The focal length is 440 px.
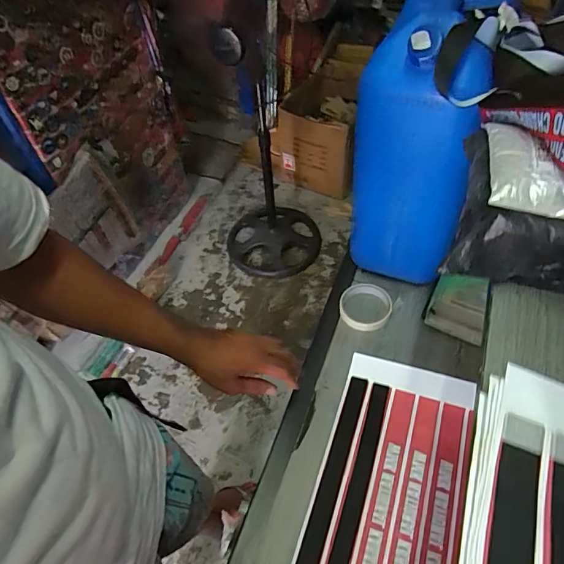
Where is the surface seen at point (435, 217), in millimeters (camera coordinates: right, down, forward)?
(227, -95, 650)

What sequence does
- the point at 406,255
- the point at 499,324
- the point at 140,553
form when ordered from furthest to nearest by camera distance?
1. the point at 406,255
2. the point at 140,553
3. the point at 499,324

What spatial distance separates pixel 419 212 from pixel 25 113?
3.859ft

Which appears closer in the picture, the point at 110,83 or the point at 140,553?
the point at 140,553

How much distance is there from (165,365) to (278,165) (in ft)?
3.781

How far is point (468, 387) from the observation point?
63.6 centimetres

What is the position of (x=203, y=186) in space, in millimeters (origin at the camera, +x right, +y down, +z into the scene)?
(-404, -488, 2255)

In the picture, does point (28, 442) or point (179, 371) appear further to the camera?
point (179, 371)

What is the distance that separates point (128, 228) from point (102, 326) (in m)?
1.247

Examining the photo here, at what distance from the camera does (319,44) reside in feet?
6.946

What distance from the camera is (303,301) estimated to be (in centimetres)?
176.1

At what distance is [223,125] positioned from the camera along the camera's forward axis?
252.3 cm

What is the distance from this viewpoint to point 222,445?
4.761ft

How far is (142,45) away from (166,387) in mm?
1235

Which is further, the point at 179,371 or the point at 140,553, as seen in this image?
the point at 179,371

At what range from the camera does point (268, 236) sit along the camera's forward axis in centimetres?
190.4

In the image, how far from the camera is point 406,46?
50.4 centimetres

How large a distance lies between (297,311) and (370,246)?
3.240ft

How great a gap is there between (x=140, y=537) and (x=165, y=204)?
5.493 feet

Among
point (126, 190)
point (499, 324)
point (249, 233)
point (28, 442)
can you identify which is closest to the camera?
point (28, 442)

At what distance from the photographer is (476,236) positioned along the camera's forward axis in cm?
38.8

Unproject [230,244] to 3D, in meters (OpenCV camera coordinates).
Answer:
(-0.231, -0.170, 1.986)

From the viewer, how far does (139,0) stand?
1.545 m
